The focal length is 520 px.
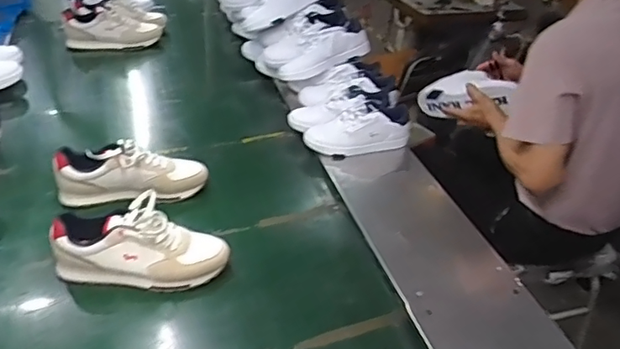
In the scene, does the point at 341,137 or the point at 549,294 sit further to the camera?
the point at 549,294

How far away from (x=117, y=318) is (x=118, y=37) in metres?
1.118

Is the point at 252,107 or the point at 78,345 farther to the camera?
the point at 252,107

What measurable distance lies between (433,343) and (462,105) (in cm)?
64.7

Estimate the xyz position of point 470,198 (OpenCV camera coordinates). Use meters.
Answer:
(0.438, 0.066, 1.435)

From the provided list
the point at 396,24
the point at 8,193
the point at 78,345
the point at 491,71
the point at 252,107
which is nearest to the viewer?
the point at 78,345

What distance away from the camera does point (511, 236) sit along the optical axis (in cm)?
131.7

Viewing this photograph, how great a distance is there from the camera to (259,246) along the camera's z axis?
105.4cm

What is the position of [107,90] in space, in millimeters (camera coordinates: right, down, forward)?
(-635, -265, 1648)

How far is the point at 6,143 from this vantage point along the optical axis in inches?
49.29

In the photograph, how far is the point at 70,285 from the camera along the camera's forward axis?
37.36 inches

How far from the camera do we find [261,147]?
1.400m

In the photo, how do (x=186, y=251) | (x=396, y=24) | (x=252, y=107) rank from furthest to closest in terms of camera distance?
1. (x=396, y=24)
2. (x=252, y=107)
3. (x=186, y=251)

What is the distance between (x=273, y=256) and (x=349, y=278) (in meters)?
0.157

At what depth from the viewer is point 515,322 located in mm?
1033

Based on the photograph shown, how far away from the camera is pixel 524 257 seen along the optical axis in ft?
4.459

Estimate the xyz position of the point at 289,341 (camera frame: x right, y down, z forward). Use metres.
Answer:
(-0.038, 0.308, 0.964)

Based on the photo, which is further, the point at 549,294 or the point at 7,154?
the point at 549,294

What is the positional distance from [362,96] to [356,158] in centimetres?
16.6

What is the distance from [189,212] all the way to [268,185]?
0.322m

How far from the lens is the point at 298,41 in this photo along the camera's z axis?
1470 mm

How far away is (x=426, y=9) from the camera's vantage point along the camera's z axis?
2.075 meters

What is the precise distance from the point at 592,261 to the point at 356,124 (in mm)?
688
